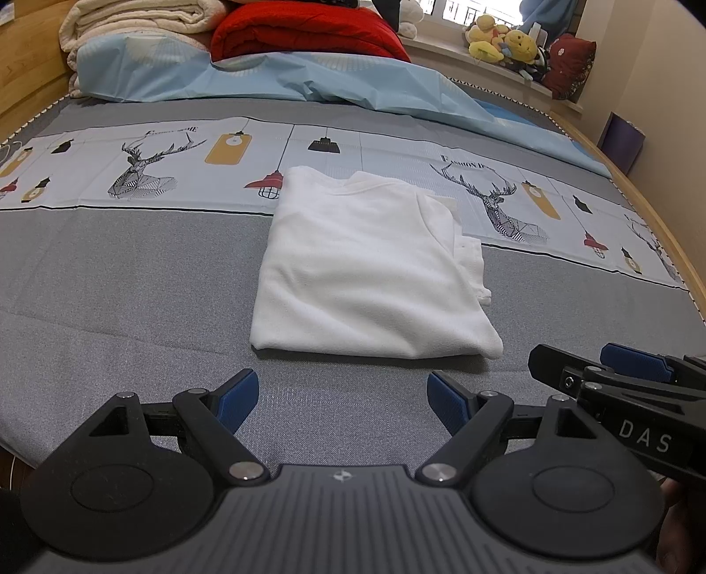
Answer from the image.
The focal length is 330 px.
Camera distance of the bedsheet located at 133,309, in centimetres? The camera is 29.3 cm from the bedsheet located at 133,309.
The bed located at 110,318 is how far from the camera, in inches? 11.0 in or so.
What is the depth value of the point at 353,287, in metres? Looks like 0.307 m.
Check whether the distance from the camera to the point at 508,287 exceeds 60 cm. No.
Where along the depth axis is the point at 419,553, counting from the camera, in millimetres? I'd say 39 mm.
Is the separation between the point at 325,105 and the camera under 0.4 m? No.
